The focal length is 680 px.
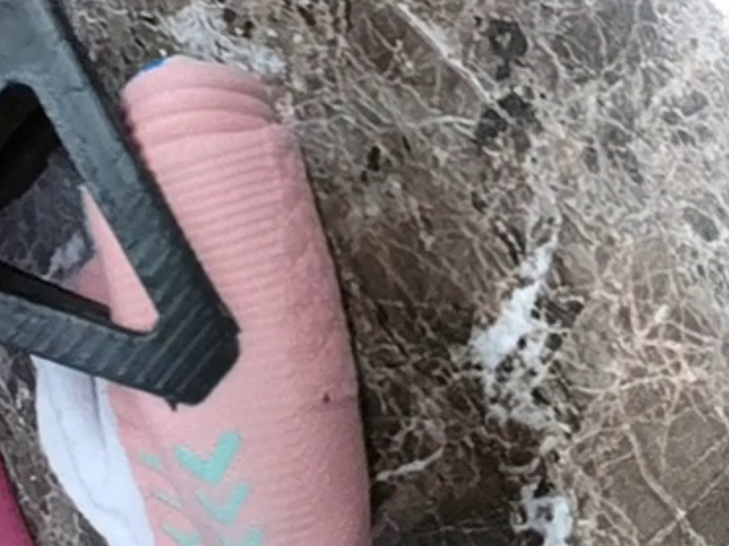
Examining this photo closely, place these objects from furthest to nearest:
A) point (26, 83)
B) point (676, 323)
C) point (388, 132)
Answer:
point (388, 132) → point (676, 323) → point (26, 83)

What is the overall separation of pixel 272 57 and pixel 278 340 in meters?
0.070

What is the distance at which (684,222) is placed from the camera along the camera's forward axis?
12.0 centimetres

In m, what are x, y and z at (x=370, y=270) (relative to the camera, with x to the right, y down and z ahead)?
(0.001, -0.001, 0.146)

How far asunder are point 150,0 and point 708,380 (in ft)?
0.538

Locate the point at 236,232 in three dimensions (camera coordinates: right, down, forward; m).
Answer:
(-0.023, -0.007, 0.120)

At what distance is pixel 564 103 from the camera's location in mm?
128

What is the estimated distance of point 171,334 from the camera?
0.384 feet

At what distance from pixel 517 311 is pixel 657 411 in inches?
1.38

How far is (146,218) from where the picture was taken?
0.112 metres

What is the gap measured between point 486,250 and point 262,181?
4.7 cm

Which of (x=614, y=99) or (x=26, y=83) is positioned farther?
(x=614, y=99)

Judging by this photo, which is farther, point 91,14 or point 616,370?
point 91,14

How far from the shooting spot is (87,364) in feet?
0.370

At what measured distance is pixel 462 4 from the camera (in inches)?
5.29

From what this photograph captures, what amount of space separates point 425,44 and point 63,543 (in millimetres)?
182

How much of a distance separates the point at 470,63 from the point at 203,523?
11.0cm

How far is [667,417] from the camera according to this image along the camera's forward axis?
0.403 feet

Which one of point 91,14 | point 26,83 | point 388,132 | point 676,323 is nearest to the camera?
point 26,83

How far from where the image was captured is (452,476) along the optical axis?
14.1 centimetres

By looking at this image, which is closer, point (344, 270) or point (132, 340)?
point (132, 340)

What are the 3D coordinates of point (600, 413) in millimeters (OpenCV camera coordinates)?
(47, 28, 128)

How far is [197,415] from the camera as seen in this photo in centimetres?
12.4
